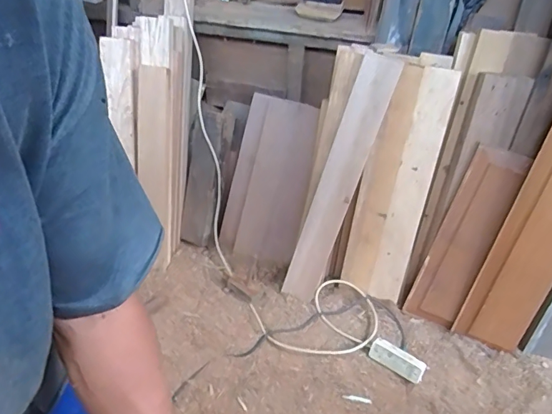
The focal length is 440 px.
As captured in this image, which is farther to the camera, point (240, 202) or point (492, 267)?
point (240, 202)

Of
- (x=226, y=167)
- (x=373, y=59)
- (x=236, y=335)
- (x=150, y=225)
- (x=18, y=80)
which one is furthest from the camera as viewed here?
(x=226, y=167)

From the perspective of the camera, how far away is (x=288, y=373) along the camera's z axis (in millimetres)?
1272

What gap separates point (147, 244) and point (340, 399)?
3.327 feet

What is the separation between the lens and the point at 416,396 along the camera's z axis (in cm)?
126.0

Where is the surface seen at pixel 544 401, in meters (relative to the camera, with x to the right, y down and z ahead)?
(0.773, 0.559, 1.274)

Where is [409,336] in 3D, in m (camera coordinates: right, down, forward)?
(0.429, 0.417, 1.418)

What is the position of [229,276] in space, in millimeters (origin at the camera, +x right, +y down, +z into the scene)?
(-157, 236, 1499)

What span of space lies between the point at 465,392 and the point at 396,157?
71.0 centimetres

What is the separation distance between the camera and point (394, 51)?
4.202ft

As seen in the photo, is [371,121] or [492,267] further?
[492,267]

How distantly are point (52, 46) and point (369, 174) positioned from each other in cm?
120.0

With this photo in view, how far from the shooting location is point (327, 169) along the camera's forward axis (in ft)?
4.469

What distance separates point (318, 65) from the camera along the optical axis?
145.5 cm

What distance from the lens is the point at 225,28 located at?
56.87 inches

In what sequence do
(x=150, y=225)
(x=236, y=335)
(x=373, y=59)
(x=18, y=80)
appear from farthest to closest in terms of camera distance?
(x=236, y=335)
(x=373, y=59)
(x=150, y=225)
(x=18, y=80)

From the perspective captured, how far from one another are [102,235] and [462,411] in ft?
4.085

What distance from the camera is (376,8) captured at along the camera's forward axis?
4.170 feet

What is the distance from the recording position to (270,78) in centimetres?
153.3

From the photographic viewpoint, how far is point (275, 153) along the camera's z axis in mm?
1525

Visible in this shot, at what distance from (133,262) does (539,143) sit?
1.161 metres

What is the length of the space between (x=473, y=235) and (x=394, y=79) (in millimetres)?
538

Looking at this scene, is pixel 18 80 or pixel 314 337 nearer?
pixel 18 80
